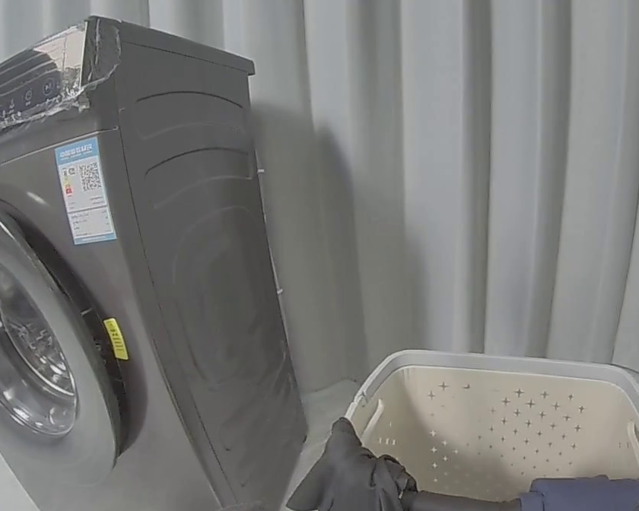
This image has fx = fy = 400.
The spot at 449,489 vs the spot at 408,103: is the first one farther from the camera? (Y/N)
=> N
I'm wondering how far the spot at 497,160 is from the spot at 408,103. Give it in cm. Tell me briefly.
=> About 24.2 centimetres, straight-line.
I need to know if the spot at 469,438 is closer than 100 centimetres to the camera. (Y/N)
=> Y
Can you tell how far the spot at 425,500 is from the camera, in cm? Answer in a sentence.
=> Its depth is about 34.8 centimetres.
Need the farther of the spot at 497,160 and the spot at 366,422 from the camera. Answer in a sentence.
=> The spot at 497,160 is further.
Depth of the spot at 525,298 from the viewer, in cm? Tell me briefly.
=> Depth: 85.5 centimetres.
